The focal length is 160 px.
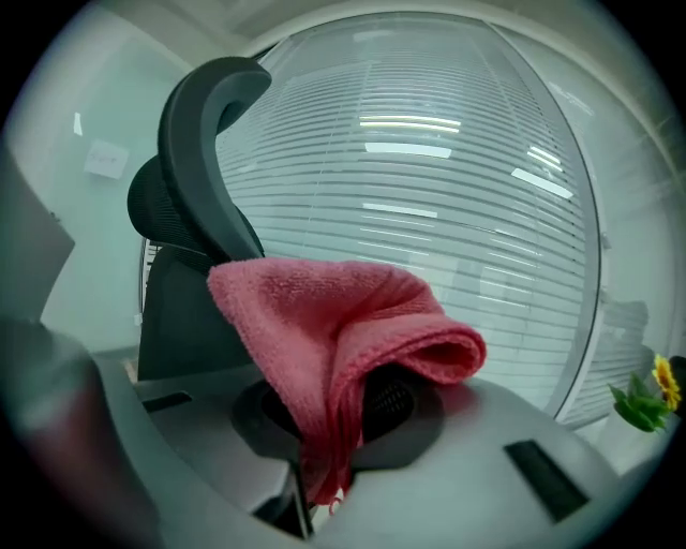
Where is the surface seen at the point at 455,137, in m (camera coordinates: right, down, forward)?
(0.205, -0.246, 0.213)

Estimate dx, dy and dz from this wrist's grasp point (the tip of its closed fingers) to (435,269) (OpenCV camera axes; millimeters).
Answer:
(148, -54, 123)

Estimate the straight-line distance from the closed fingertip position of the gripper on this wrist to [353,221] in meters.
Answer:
0.22

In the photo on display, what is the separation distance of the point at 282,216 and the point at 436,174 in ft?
0.99

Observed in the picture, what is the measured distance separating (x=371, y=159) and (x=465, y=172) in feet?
0.55

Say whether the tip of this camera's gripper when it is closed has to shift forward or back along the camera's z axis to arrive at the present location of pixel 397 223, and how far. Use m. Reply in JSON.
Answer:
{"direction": "forward", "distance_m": 0.145}

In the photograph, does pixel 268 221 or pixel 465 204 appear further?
pixel 268 221

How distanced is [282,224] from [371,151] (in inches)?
8.83

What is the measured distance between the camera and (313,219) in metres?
0.30

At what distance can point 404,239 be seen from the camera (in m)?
0.25

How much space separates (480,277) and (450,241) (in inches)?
2.93

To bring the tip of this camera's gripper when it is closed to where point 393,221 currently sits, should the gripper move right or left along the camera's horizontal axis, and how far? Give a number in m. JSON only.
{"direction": "right", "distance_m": 0.089}

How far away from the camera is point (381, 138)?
0.820 feet

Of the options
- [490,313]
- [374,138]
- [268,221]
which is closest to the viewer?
[490,313]

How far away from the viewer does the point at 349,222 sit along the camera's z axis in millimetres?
274

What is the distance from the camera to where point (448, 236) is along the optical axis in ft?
0.75

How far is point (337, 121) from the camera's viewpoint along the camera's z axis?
0.27 meters

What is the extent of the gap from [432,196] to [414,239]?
80mm

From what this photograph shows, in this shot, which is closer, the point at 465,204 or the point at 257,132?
the point at 465,204

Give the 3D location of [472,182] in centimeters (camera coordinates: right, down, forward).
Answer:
(21.8, -15.0, 21.3)

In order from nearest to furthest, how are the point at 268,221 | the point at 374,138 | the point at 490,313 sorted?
1. the point at 490,313
2. the point at 374,138
3. the point at 268,221

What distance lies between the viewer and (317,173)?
29.2cm

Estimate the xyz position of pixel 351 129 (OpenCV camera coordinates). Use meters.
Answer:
(0.014, -0.286, 0.267)

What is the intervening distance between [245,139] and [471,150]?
0.56 m

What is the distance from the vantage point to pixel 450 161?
220 mm

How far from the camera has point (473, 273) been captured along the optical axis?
0.21m

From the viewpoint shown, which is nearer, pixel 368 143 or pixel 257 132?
pixel 368 143
